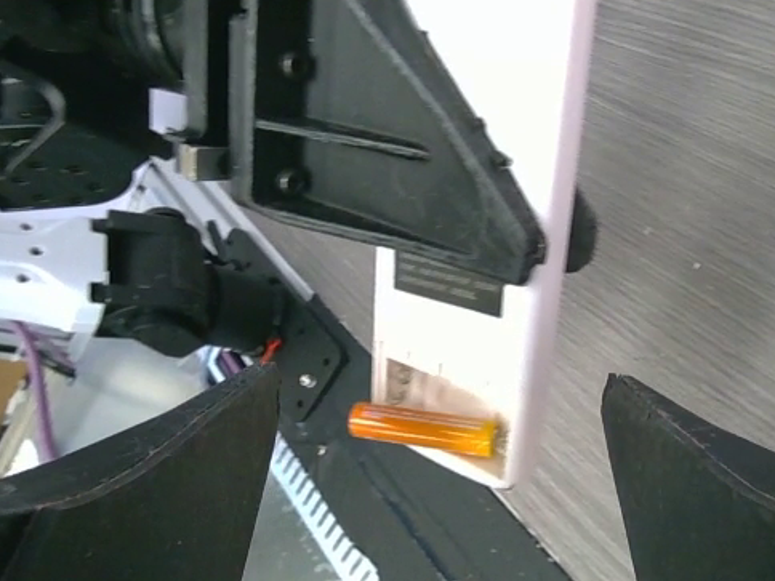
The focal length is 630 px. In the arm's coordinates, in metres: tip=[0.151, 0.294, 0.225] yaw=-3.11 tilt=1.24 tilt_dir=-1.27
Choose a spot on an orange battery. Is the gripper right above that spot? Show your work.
Orange battery: pixel (465, 436)
Spot straight below the gripper: (483, 392)
Error right in the image ≈ -0.008 m
Error up in the image ≈ -0.011 m
Image right, in the arm's axes = (cos(yaw), sin(yaw)) = (cos(-3.11), sin(-3.11)) = (-1.000, -0.032)
Image up, in the arm's axes = (-sin(yaw), cos(yaw)) = (0.032, -1.000)
Move = error right × image right + error up × image up = -0.008 × (-1.000, -0.032) + (-0.011) × (0.032, -1.000) = (0.008, 0.011) m
New position = tip + move = (0.151, 0.294) + (0.008, 0.011) = (0.159, 0.305) m
Distance to move = √(0.008² + 0.011²) = 0.014 m
Lined up (within 0.02 m)? 0.014 < 0.02, so yes
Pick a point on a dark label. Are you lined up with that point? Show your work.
Dark label: pixel (425, 277)
Spot straight below the gripper: (483, 392)
Error right in the image ≈ -0.009 m
Error up in the image ≈ 0.029 m
Image right, in the arm's axes = (cos(yaw), sin(yaw)) = (cos(-3.11), sin(-3.11)) = (-1.000, -0.032)
Image up, in the arm's axes = (-sin(yaw), cos(yaw)) = (0.032, -1.000)
Move = error right × image right + error up × image up = -0.009 × (-1.000, -0.032) + 0.029 × (0.032, -1.000) = (0.010, -0.029) m
New position = tip + move = (0.151, 0.294) + (0.010, -0.029) = (0.161, 0.265) m
Distance to move = √(0.010² + (-0.029)²) = 0.031 m
Lined up (within 0.02 m)? 0.031 ≥ 0.02, so no
